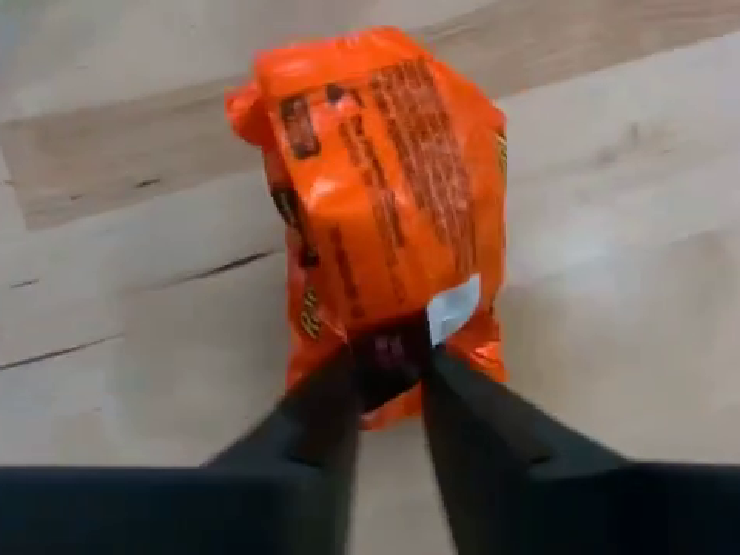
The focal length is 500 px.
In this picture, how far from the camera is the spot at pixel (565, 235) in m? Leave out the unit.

0.122

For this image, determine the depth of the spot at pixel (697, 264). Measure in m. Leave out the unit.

0.125

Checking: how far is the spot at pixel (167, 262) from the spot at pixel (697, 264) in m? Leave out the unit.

0.128

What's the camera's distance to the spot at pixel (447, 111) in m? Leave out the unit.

0.085

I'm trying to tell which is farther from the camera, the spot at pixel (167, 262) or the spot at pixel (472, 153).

spot at pixel (167, 262)

